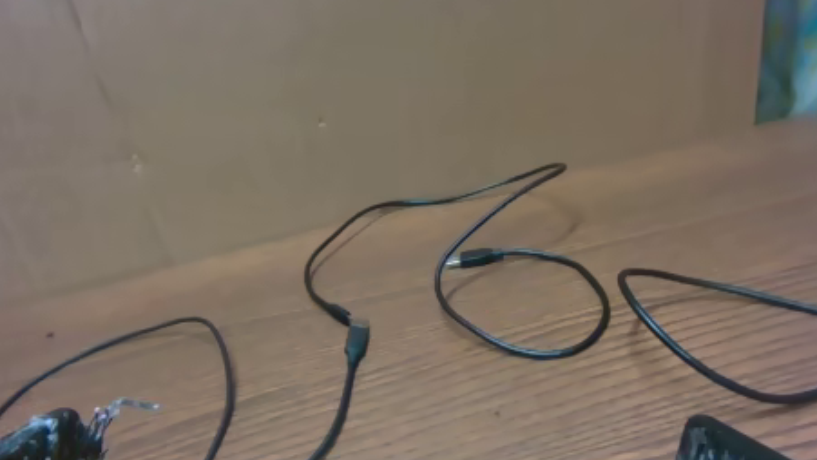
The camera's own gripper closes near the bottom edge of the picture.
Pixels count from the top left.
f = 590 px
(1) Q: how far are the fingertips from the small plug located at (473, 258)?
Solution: 16.4 inches
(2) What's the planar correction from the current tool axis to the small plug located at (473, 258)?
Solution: 2.6 inches right / 6.4 inches down
